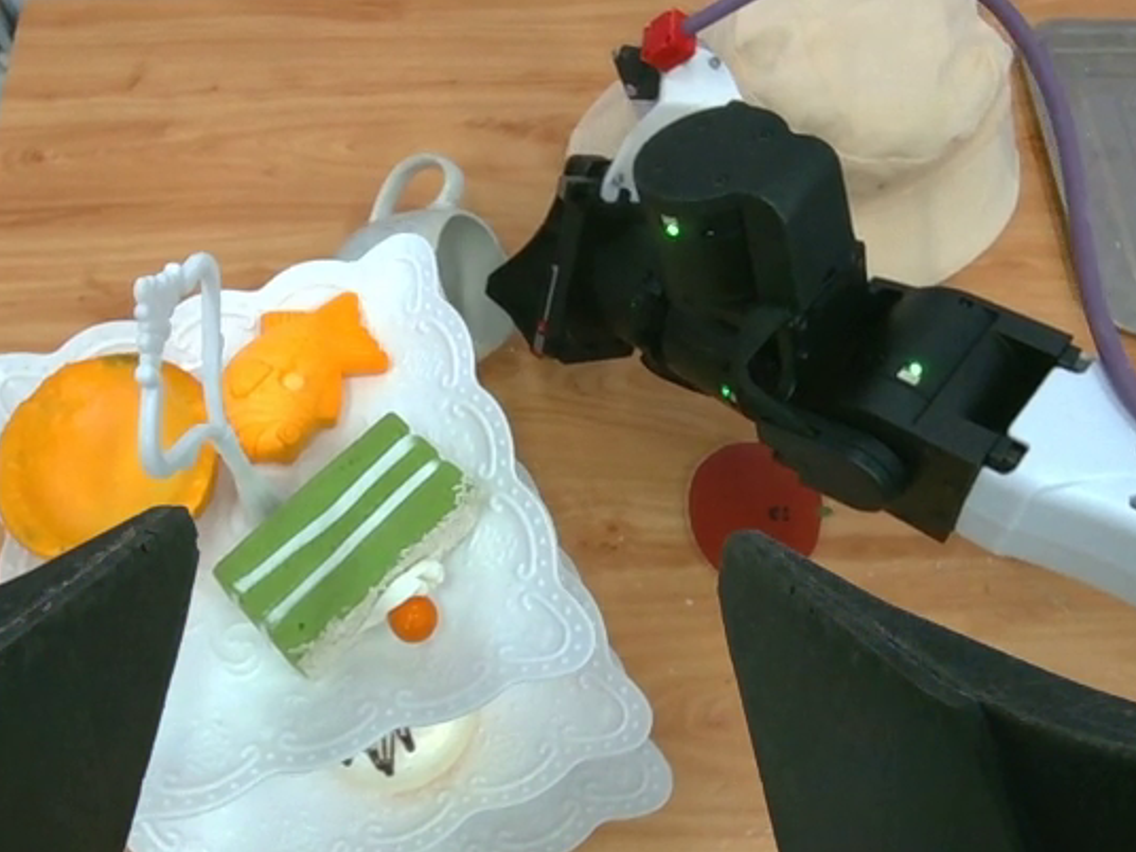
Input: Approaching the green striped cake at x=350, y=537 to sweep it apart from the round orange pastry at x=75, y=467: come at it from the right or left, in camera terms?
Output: Left.
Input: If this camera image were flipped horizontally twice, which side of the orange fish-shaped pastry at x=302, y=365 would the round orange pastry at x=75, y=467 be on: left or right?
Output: Left.
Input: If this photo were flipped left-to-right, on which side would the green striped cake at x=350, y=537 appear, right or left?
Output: Right.
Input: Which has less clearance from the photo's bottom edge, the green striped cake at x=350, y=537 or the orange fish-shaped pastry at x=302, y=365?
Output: The green striped cake.
